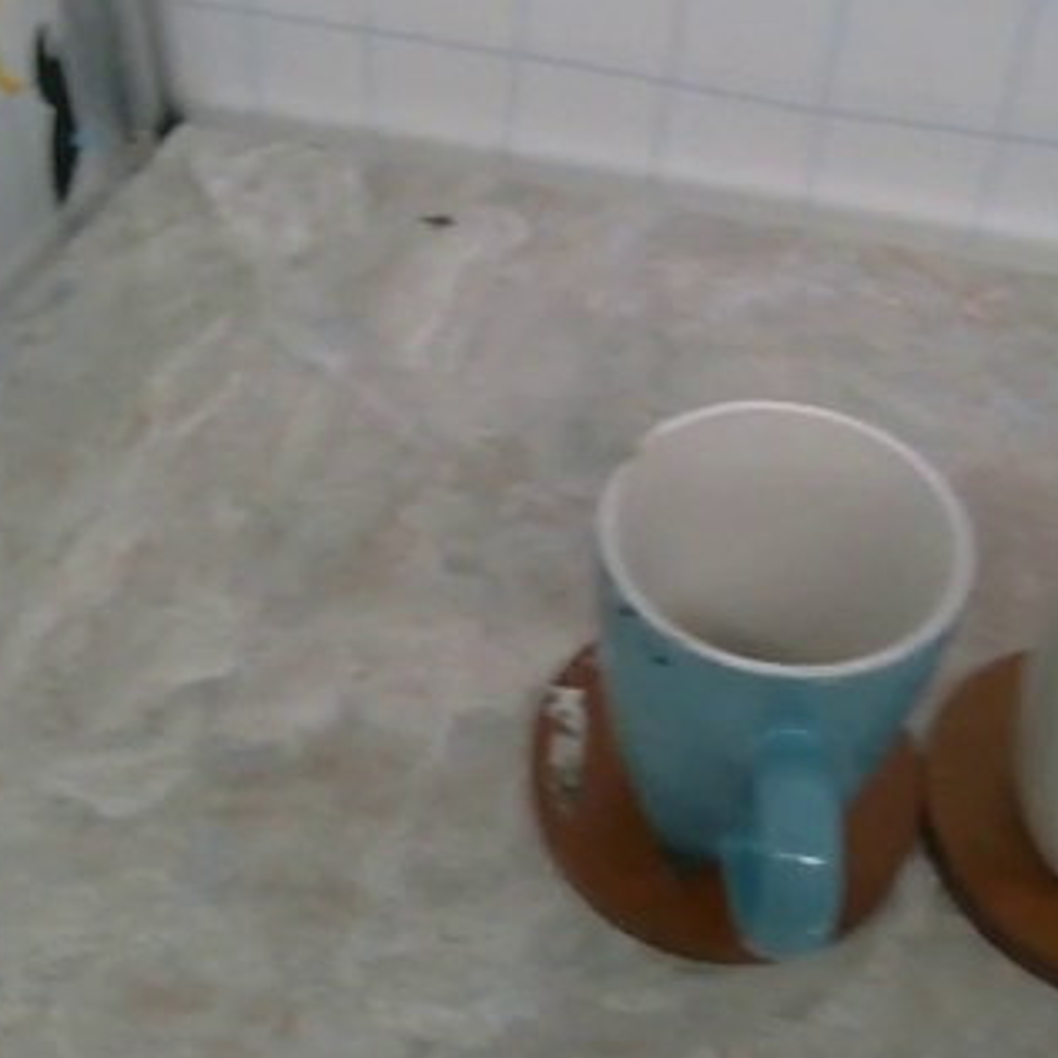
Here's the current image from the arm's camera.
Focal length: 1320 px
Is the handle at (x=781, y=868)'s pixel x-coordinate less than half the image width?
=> no
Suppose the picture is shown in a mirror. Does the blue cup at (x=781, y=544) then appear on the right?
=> no
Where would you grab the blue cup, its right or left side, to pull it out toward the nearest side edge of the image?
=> right
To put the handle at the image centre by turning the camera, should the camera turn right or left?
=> right
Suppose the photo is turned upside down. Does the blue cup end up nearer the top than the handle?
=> no
